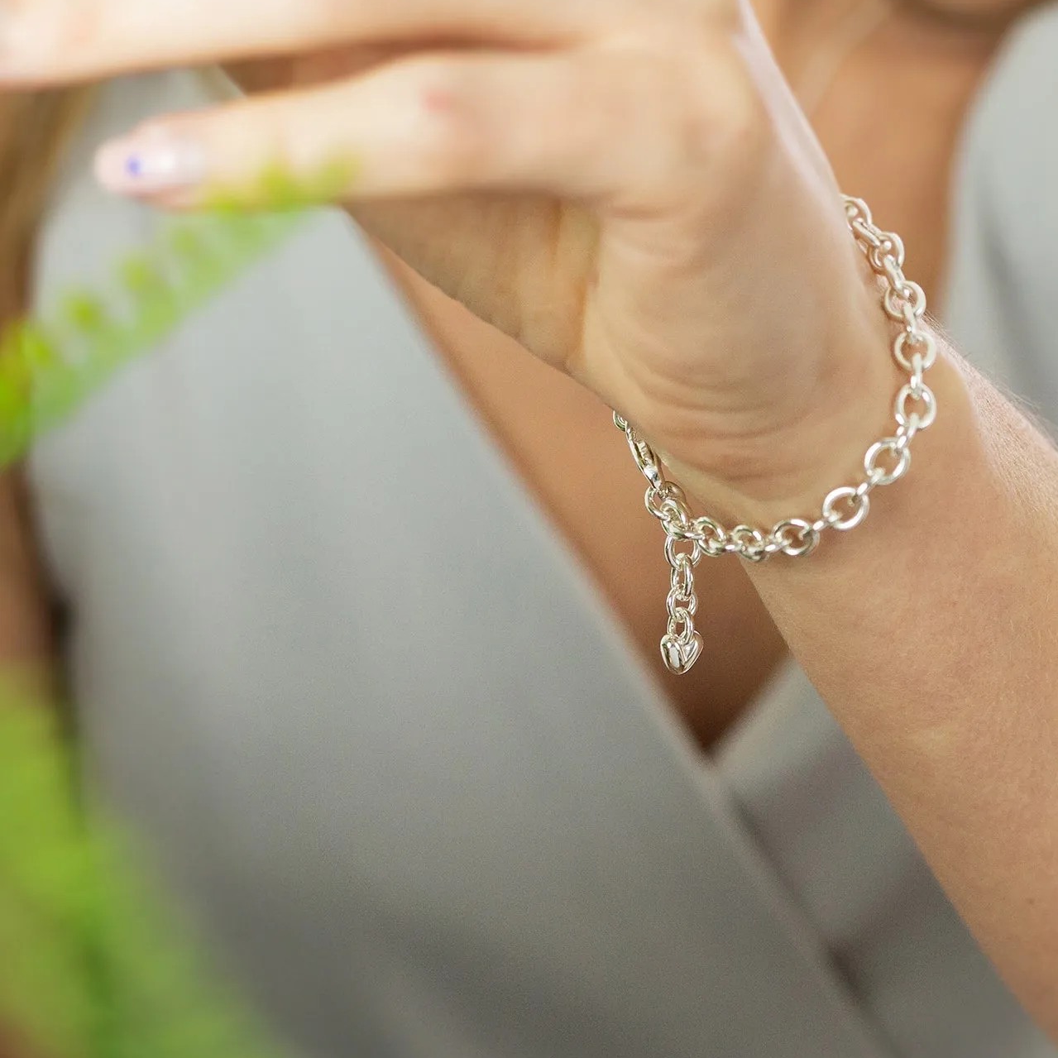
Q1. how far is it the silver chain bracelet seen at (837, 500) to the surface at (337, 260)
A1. 244mm

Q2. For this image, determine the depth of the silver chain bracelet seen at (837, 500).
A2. 456mm

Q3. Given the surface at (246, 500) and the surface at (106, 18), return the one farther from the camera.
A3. The surface at (246, 500)

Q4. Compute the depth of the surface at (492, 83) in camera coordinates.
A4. 394mm

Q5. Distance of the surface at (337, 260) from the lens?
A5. 659mm

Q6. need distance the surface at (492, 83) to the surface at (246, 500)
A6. 301mm

